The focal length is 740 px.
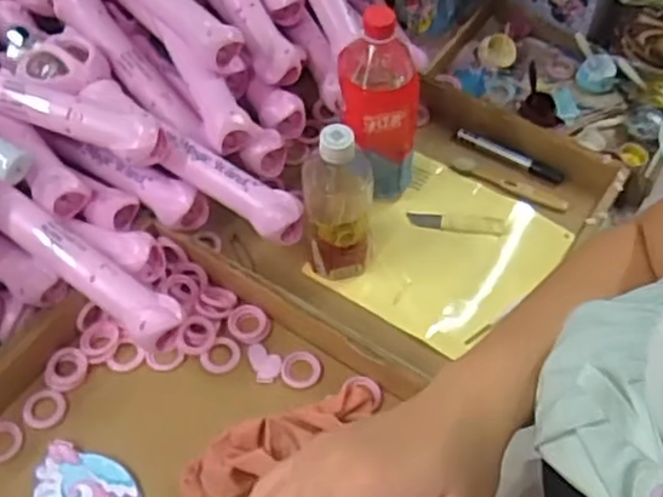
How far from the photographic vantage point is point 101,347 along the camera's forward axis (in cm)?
72.3

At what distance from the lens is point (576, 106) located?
91.9 centimetres

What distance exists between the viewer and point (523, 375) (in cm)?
35.3

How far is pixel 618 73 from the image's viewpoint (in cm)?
90.3

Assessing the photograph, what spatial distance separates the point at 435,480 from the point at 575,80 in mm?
750

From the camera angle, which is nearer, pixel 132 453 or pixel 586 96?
pixel 132 453

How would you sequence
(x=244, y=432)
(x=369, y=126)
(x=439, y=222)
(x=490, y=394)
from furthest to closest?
(x=439, y=222) > (x=369, y=126) > (x=244, y=432) > (x=490, y=394)

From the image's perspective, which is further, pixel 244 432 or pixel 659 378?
pixel 244 432

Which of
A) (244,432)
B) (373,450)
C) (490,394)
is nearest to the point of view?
(373,450)

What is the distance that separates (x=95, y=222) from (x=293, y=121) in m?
0.230

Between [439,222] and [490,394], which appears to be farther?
[439,222]

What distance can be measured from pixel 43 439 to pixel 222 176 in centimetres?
28.5

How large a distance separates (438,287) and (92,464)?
1.202ft

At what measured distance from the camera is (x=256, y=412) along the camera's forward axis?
686mm

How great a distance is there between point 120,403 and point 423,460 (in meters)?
0.463

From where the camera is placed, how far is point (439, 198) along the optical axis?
829 mm

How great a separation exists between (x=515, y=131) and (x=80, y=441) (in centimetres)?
56.1

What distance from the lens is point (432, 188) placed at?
2.756 ft

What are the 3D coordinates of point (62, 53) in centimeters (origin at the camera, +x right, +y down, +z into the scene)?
(-26.9, -19.5, 75.7)

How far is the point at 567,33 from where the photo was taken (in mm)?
929

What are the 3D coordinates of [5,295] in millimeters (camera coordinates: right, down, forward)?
(-302, 43, 703)

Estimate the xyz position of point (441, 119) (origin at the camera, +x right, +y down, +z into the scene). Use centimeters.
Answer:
(13.2, -15.4, 88.3)

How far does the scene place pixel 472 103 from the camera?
0.854 m
